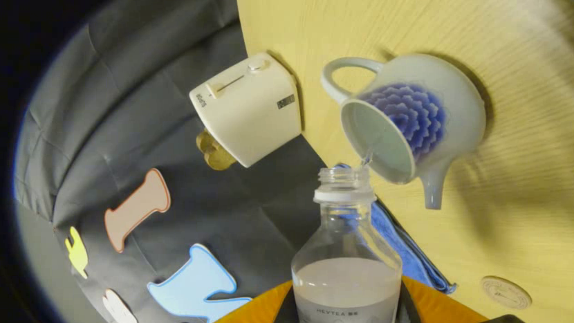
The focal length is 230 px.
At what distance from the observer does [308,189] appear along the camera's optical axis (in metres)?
0.53

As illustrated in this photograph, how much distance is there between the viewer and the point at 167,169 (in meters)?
0.49

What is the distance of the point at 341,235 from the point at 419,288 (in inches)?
2.31

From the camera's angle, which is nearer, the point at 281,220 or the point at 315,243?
the point at 315,243

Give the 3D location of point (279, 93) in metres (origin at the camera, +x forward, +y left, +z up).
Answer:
(0.337, 0.016, 0.121)

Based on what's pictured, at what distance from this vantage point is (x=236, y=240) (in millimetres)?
496

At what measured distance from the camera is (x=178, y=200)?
483 millimetres

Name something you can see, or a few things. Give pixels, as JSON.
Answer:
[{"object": "clear water bottle", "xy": [347, 306]}, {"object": "white teapot", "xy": [411, 120]}, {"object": "round coaster", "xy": [503, 292]}, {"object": "blue cloth", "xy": [411, 251]}]

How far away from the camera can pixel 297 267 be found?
0.321 ft

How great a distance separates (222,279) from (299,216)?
27.3 cm

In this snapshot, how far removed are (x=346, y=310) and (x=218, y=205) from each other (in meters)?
0.48

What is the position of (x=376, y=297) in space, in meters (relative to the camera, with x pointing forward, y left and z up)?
(0.073, -0.036, -0.067)

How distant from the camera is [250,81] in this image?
31.5 centimetres

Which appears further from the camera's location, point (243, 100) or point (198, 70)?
point (198, 70)

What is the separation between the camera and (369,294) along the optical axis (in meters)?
0.07

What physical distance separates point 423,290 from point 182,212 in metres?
0.52

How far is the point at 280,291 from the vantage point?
0.10 metres
